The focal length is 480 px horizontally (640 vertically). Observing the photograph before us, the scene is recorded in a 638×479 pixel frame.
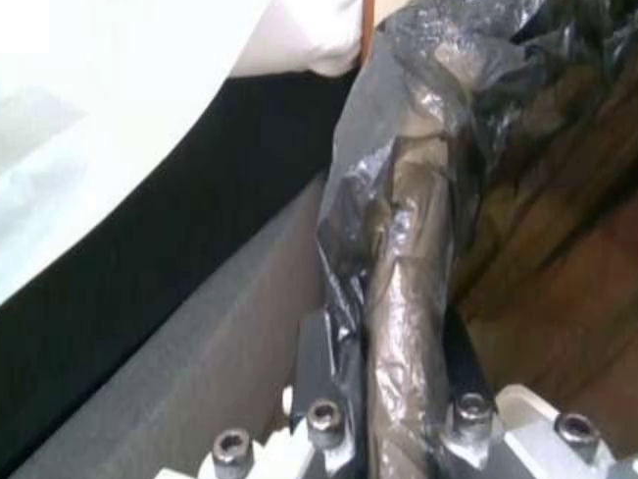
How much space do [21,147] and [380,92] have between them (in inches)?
4.96

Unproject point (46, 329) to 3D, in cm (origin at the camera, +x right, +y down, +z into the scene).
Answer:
(-15.2, 3.8, 27.5)

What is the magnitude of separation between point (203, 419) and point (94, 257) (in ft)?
0.58

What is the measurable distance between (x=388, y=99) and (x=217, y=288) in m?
0.32

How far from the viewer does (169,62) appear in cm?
20.5

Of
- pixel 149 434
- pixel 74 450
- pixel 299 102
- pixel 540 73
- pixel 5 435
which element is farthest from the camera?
pixel 299 102

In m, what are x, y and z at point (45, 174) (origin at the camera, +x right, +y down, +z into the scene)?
(-0.100, -0.018, 0.183)

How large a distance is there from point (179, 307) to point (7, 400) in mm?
148

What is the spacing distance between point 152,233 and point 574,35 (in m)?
0.28

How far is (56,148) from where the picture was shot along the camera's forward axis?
0.603ft

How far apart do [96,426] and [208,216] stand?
14.2 cm

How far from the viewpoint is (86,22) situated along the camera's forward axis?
17.8 cm

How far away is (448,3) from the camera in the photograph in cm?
14.5

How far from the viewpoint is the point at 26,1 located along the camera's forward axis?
16.2cm

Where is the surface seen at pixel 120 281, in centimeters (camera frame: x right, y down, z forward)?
(-12.9, 2.1, 32.1)

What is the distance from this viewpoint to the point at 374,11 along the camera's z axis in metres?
0.49

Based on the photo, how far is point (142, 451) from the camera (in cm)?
36.0

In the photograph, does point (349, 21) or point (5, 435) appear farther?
point (349, 21)

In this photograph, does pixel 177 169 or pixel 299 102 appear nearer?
pixel 177 169

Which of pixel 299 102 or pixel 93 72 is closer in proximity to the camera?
pixel 93 72

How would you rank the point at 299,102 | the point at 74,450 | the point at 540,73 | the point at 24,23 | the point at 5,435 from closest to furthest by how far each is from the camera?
the point at 540,73
the point at 24,23
the point at 5,435
the point at 74,450
the point at 299,102

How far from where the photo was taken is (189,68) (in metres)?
0.21

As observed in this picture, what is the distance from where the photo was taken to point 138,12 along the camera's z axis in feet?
0.63
